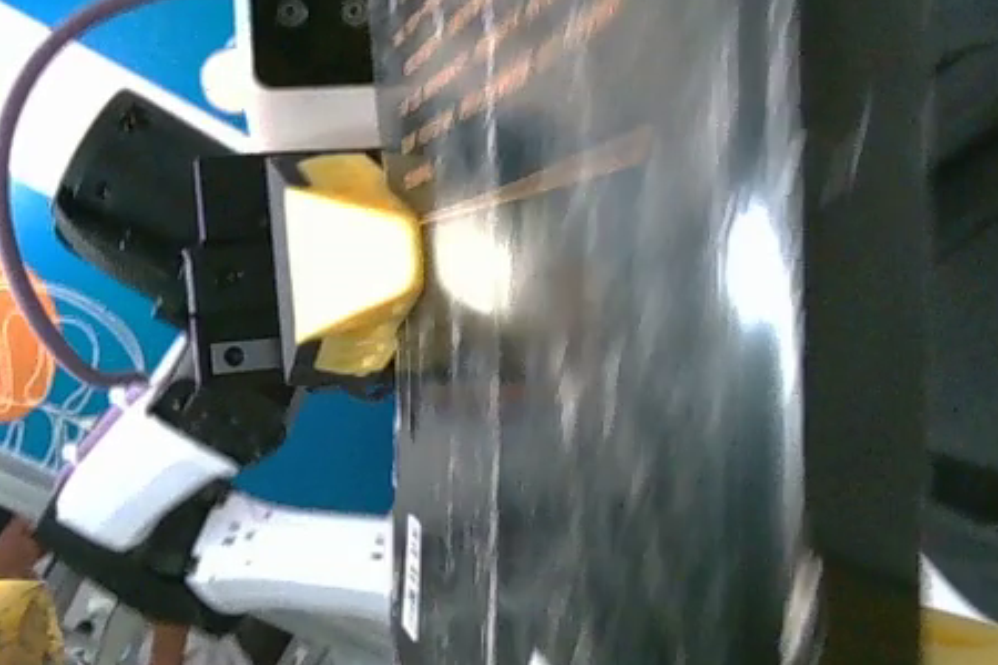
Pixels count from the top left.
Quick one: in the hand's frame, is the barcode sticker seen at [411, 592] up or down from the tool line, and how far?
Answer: down 0.067 m
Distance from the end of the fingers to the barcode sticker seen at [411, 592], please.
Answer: about 0.099 m
